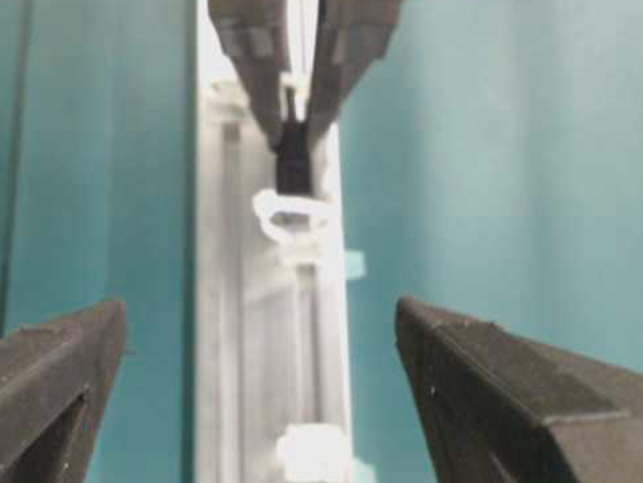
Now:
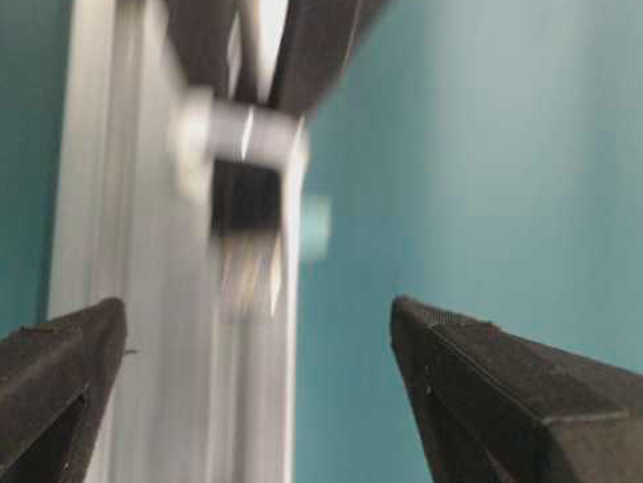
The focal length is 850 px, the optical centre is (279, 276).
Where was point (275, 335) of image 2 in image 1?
[334, 324]
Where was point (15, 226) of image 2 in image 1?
[166, 272]
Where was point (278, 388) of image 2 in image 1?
[338, 356]
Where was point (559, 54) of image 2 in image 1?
[508, 138]
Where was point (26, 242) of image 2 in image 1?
[173, 282]
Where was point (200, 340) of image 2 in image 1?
[288, 330]
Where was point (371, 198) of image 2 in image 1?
[390, 239]
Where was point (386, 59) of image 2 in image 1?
[394, 151]
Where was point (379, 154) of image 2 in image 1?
[394, 211]
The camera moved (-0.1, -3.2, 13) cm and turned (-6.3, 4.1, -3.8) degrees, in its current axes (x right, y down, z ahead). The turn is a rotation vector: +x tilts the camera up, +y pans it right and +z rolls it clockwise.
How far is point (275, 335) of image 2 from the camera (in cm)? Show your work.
Same point in image 1: (334, 324)
Lens distortion: small
With the camera's turn undone = (334, 324) rotated by (6.3, -4.1, 3.8) degrees = (273, 232)
Disparity in y = 232 − 335 = -103 px
Pixels from centre = 232 − 276 = -44 px
Depth = (focal length × move down − pixels from centre × move ahead) / disparity = (850 × (-3.2) − (-44) × 13) / (-103) = (-2720 − (-572)) / (-103) = -2148 / (-103) = 20.9 cm
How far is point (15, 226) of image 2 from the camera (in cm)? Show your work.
Same point in image 1: (166, 272)
Lens distortion: small
With the camera's turn undone = (166, 272) rotated by (6.3, -4.1, 3.8) degrees = (106, 168)
Disparity in x = 106 − 15 = 91 px
Pixels from centre = 106 − 279 = -173 px
Depth = (focal length × move right − pixels from centre × move ahead) / disparity = (850 × (-0.1) − (-173) × 13) / 91 = (-85 − (-2249)) / 91 = 2164 / 91 = 23.8 cm
